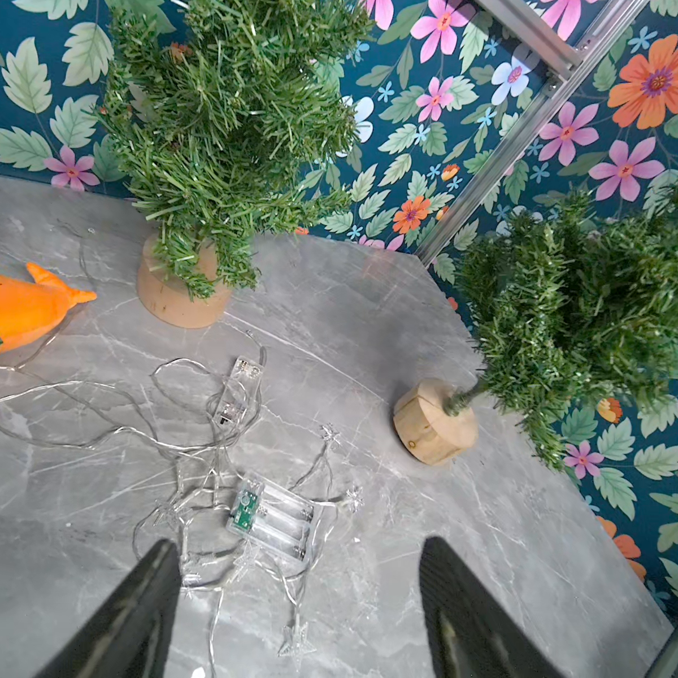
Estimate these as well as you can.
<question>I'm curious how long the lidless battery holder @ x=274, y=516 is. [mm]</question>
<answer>Roughly 80 millimetres at its longest.</answer>
